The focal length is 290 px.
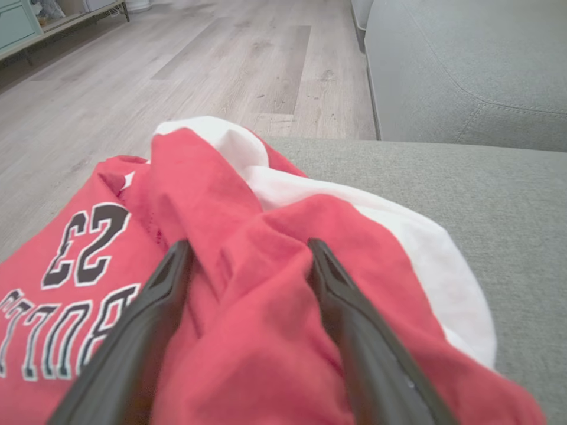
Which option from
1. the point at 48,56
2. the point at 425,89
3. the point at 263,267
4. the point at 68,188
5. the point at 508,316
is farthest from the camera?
the point at 48,56

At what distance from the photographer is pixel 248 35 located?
1.84 metres

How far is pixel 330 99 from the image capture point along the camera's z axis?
3.956 feet

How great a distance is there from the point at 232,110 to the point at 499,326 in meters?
1.15

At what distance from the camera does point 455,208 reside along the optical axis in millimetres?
212

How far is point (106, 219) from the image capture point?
0.13 metres

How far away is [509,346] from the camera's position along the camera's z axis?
0.14 meters

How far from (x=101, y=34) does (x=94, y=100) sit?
1.22 metres

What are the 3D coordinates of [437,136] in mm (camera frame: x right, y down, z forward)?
(239, -119, 481)

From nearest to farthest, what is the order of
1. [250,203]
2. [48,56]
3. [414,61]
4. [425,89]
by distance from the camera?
[250,203] < [425,89] < [414,61] < [48,56]

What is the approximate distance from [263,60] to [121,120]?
806mm

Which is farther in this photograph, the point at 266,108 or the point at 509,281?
the point at 266,108

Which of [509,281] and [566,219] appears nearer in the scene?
[509,281]

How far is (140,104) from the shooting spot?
3.919 ft

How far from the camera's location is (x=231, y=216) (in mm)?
100

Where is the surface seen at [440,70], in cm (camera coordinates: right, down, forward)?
(26.3, -23.9, 52.1)

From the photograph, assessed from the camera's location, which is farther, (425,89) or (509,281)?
(425,89)

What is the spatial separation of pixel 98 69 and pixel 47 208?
1138mm

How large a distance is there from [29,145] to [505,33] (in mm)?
1422

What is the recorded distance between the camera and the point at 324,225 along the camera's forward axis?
11.3 cm

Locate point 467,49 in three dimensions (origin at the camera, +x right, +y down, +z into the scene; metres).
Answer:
(0.318, -0.284, 0.539)

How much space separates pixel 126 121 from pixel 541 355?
128.8 centimetres

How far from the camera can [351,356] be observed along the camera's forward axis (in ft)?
0.23
